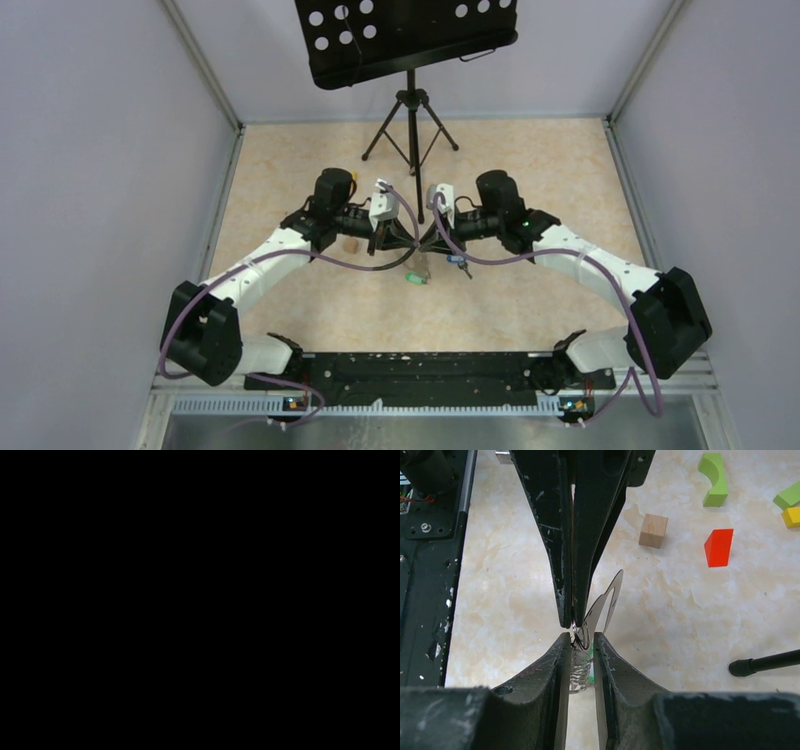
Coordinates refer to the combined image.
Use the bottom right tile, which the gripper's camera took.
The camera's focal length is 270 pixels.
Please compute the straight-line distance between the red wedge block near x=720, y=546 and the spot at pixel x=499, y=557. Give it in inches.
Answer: 11.5
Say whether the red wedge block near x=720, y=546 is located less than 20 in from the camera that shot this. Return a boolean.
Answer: True
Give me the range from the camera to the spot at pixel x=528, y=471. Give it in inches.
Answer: 3.6
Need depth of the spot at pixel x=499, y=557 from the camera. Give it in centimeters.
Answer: 36.9
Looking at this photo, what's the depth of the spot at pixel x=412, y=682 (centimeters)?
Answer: 30.9
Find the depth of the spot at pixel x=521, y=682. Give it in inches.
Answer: 3.1
